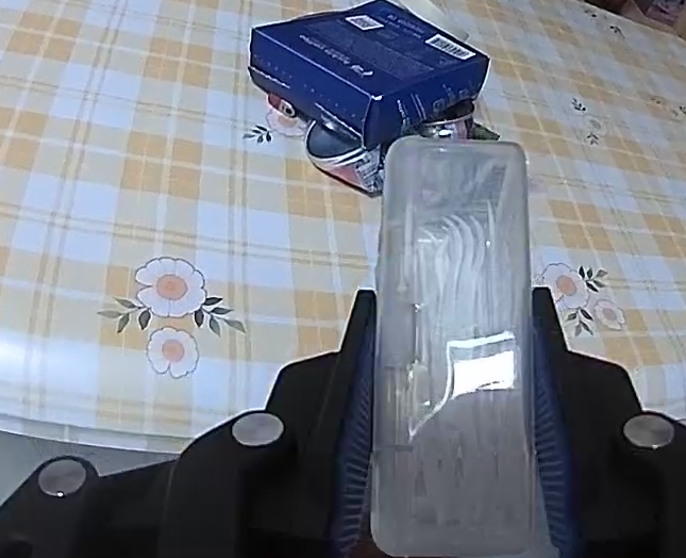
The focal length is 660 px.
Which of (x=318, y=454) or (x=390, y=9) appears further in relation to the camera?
(x=390, y=9)

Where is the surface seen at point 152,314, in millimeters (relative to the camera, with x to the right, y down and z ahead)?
(-99, 21, 333)

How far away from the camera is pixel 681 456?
7.0cm

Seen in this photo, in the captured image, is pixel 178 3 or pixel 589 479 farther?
pixel 178 3

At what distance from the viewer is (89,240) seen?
13.58 inches

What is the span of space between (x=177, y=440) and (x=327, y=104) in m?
0.228

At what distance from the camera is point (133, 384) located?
0.315 meters

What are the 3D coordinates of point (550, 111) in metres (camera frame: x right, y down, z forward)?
(0.194, -0.155, 0.578)

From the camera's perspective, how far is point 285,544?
0.240 feet

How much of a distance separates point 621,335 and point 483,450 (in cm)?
35.9

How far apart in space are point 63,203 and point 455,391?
11.82 inches

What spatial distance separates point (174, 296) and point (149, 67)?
0.614 feet

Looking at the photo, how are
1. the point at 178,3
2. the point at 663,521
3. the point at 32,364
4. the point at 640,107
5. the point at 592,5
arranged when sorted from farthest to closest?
the point at 592,5 > the point at 640,107 > the point at 178,3 > the point at 32,364 > the point at 663,521

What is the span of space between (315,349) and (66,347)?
0.431ft

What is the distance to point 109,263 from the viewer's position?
13.45 inches

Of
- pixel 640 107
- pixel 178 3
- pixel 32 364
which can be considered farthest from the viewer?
pixel 640 107

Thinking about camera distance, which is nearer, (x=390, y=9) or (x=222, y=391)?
(x=222, y=391)

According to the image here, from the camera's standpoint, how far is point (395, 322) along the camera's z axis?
0.121 meters

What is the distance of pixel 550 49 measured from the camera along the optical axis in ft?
2.164

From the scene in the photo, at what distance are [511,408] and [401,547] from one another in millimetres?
33

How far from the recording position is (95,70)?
416mm

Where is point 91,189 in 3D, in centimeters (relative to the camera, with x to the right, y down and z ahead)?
(-14.9, -4.6, 36.4)

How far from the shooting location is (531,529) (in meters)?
0.111
